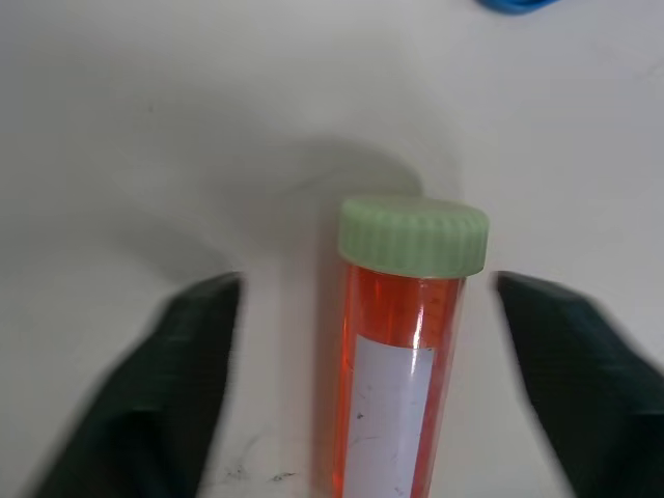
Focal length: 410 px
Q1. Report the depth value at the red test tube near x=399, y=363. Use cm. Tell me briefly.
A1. It's 9.4 cm away.

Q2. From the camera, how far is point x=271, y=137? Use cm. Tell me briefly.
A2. Close to 10.2 cm.

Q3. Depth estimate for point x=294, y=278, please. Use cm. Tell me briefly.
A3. 11.3 cm or so.

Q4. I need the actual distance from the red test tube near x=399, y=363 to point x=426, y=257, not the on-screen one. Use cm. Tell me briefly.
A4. Roughly 2.6 cm in a straight line.

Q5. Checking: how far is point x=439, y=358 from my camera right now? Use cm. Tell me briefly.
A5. Roughly 9.8 cm.

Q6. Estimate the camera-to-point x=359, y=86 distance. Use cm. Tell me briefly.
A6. 10.2 cm from the camera.

